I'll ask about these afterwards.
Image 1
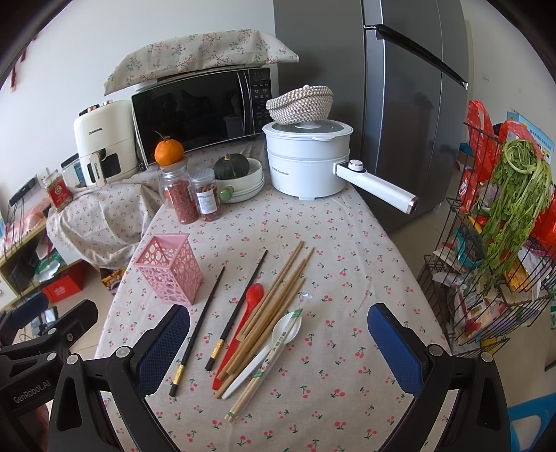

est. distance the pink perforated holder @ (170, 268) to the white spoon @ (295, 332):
19.2 cm
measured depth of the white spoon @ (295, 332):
27.6 cm
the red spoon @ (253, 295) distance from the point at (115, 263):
64.3 cm
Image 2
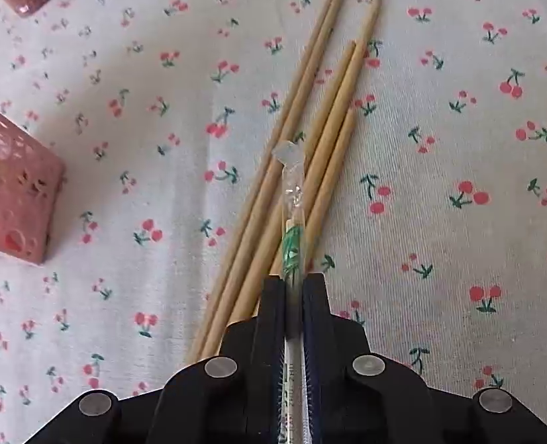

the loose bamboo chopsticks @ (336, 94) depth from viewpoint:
19.0 cm
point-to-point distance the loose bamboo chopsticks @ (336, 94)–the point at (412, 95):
3.7 cm
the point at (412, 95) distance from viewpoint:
18.0 cm
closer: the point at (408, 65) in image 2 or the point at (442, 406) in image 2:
The point at (442, 406) in image 2
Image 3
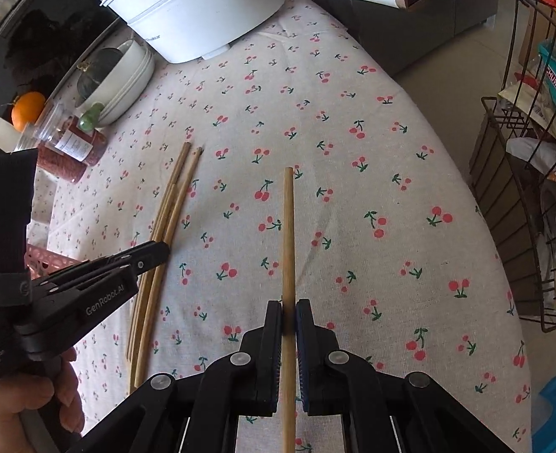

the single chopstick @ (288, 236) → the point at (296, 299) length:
4.5 cm
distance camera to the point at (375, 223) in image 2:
16.8 cm
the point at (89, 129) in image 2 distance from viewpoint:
22.8 cm
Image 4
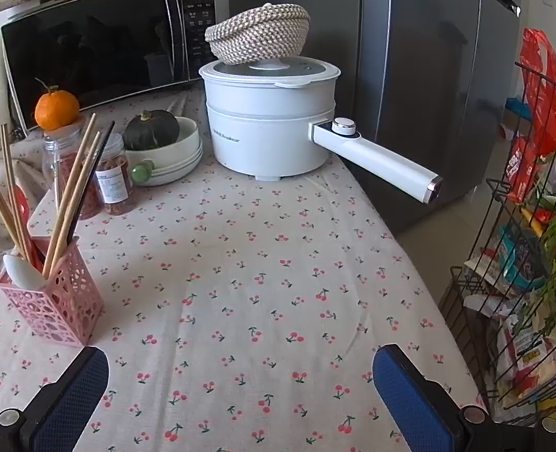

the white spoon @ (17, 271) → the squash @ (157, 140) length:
35.1 cm
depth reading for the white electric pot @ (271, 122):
45.7 cm
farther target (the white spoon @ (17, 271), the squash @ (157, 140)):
The squash
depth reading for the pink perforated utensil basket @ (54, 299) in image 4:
23.6 cm
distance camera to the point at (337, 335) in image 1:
28.0 cm
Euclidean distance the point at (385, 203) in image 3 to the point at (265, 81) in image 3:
18.0 cm
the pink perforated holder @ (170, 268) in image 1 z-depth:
26.6 cm
